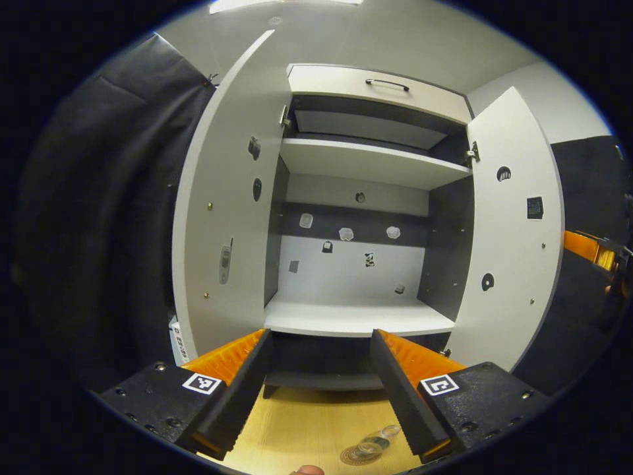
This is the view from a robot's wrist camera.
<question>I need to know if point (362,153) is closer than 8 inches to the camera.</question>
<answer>no</answer>
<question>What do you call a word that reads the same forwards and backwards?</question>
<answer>It is called a palindrome.</answer>
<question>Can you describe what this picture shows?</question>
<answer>A fisheye view from a gripper shows an open white and dark grey cabinet with stickers on its doors and back, and a clear object on the wooden surface below.</answer>
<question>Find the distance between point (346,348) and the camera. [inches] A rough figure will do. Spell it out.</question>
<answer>twenty-three inches</answer>
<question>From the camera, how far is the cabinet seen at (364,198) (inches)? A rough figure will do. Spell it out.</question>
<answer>twenty-six inches</answer>
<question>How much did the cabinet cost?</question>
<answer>The photo doesn't show what the cabinet cost, so I can't tell.</answer>
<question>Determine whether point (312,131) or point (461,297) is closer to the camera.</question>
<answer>point (461,297)</answer>
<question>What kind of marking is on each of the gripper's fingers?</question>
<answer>A black and white square tag</answer>
